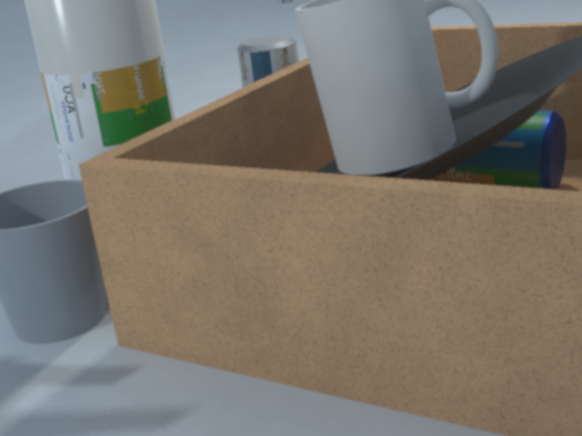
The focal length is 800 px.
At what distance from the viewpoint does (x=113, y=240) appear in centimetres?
46.6

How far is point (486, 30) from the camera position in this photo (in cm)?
48.1

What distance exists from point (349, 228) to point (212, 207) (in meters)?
0.079

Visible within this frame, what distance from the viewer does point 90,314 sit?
0.521 meters

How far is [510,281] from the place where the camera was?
34.9 centimetres

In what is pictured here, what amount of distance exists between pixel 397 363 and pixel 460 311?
1.89 inches

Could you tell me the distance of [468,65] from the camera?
72.1 centimetres

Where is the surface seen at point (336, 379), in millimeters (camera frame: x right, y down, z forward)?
(24, 84, 420)

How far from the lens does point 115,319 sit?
1.615ft

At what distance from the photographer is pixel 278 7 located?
1952 millimetres

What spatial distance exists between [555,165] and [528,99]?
132 millimetres

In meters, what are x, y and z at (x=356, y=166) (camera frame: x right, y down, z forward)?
(0.041, -0.032, 0.495)

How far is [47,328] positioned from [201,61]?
3.105 feet

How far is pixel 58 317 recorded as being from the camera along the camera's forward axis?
0.505 metres

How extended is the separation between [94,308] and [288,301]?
0.166 metres

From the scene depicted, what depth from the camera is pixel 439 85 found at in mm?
487

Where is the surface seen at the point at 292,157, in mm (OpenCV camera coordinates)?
(1, -49, 639)
